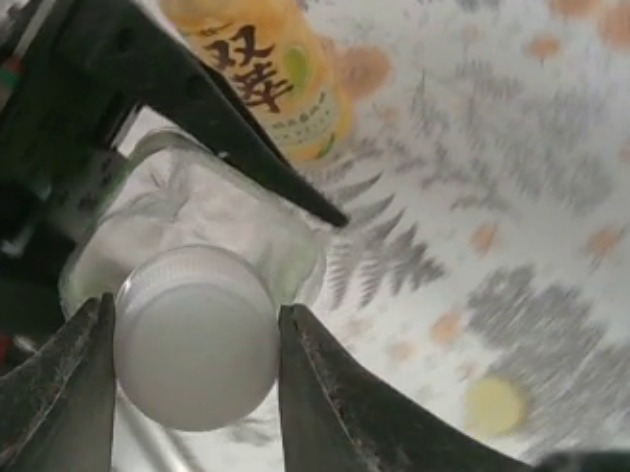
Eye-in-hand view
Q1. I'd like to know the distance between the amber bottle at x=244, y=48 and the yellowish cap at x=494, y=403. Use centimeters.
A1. 23.0 cm.

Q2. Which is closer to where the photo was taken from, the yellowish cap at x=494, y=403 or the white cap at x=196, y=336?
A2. The white cap.

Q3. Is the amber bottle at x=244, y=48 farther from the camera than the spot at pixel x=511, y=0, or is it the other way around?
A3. The spot at pixel x=511, y=0.

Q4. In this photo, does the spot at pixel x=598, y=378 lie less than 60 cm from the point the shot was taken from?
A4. Yes.

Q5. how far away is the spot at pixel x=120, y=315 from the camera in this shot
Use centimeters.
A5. 13.8 cm.

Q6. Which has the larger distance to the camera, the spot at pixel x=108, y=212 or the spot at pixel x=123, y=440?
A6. The spot at pixel x=123, y=440.

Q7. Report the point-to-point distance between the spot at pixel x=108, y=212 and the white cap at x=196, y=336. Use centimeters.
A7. 5.8 cm.

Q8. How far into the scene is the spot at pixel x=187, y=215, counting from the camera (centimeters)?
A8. 18.1 cm.

